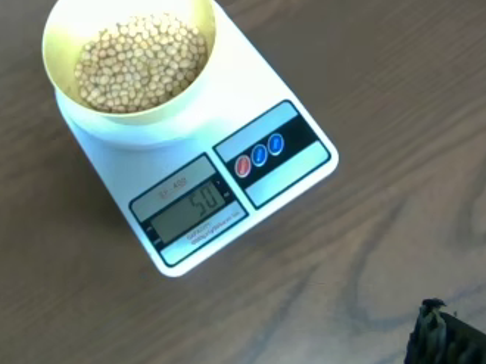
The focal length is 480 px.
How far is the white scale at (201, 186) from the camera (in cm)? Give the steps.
Actual size ≈ 15.0 cm
Edge pixels: (109, 192), (279, 78)
Size in pixels = √((279 - 109)² + (192 - 78)²) = 205 px
Depth = focal length · actual size / size in pixels = 480 · 15.0 / 205 = 35.1 cm
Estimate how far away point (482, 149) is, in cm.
34.4
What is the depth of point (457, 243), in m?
0.325
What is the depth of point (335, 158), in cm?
34.0
